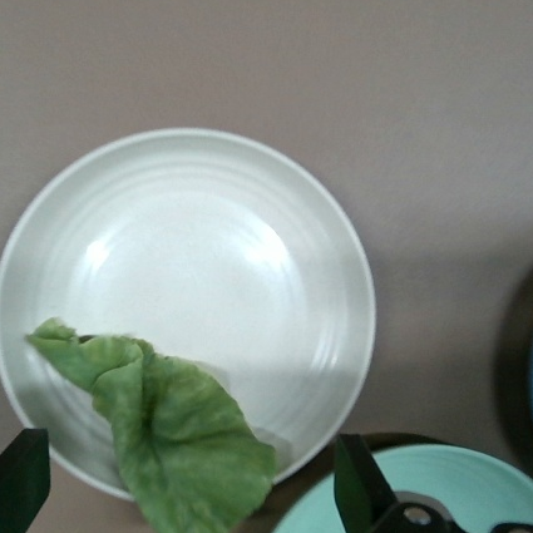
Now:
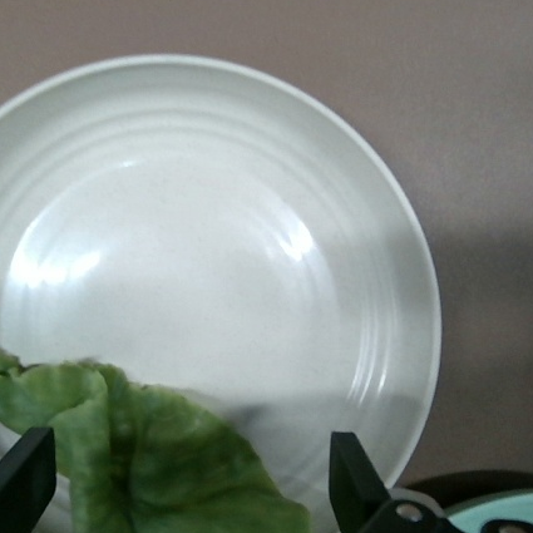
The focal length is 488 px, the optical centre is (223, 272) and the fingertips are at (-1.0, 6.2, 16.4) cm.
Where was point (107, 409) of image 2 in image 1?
[141, 370]
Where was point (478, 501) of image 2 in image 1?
[386, 449]
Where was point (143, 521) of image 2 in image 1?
[162, 448]
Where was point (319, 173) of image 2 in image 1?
[302, 217]
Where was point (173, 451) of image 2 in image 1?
[185, 403]
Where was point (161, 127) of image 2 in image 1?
[195, 173]
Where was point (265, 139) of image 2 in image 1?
[267, 190]
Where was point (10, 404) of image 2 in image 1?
[70, 362]
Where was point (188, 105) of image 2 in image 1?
[216, 162]
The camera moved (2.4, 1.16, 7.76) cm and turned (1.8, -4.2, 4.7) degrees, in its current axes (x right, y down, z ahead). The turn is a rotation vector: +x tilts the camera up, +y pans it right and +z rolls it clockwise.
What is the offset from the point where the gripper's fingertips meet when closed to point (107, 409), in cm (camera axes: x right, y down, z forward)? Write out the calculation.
Same point in image 1: (141, 370)
Lens distortion: small
Corrected for the turn = (141, 370) rotated by (-1.8, 4.2, -4.7) degrees = (186, 390)
Parallax in x = 186 - 107 = 79 px
Pixels from centre = 186 - 223 = -37 px
Depth = (focal length · move right - pixels from centre · move ahead) / parallax = (488 · 2.4 - (-37) · 7.76) / 79 = (1171.2 - (-287.12)) / 79 = 1458.32 / 79 = 18.5 cm
Right of the camera = (x - centre x) · depth / focal length = (107 - 223) · 18.5 / 488 = -4.4 cm
Down from the camera = (y - centre y) · depth / focal length = (409 - 272) · 18.5 / 488 = 5.2 cm
From the fingertips = (right, down, depth) - fingertips = (-4.4, 5.2, 18.5) - (-1.0, 6.2, 16.4) = (-3.4, -1.0, 2.1) cm
Is that point where the fingertips would close? no
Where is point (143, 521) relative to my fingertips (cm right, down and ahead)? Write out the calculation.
Same point in image 1: (162, 448)
Lens distortion: small
Corrected for the turn = (162, 448) rotated by (-1.8, 4.2, -4.7) degrees = (213, 468)
Parallax in x = 213 - 143 = 70 px
Pixels from centre = 213 - 223 = -10 px
Depth = (focal length · move right - pixels from centre · move ahead) / parallax = (488 · 2.4 - (-10) · 7.76) / 70 = (1171.2 - (-77.6)) / 70 = 1248.8 / 70 = 17.8 cm
Right of the camera = (x - centre x) · depth / focal length = (143 - 223) · 17.8 / 488 = -2.9 cm
Down from the camera = (y - centre y) · depth / focal length = (521 - 272) · 17.8 / 488 = 9.1 cm
From the fingertips = (right, down, depth) - fingertips = (-2.9, 9.1, 17.8) - (-1.0, 6.2, 16.4) = (-1.9, 2.9, 1.4) cm
Is that point where the fingertips would close? no
